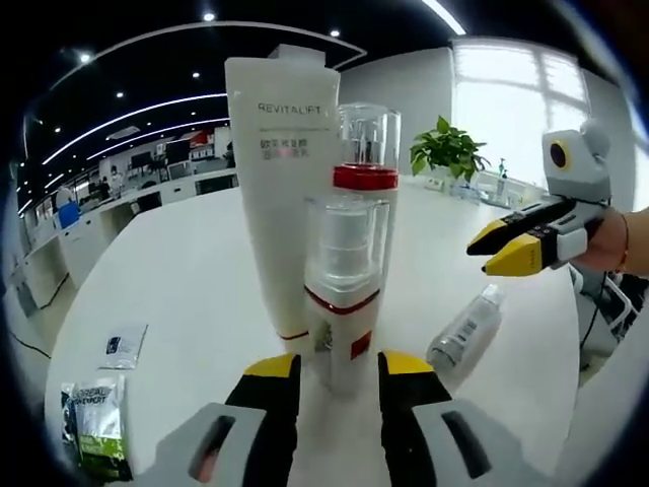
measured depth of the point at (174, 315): 0.173 meters
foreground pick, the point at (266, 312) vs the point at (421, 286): The point at (266, 312)
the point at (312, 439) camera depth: 0.092 meters
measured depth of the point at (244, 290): 0.219 meters
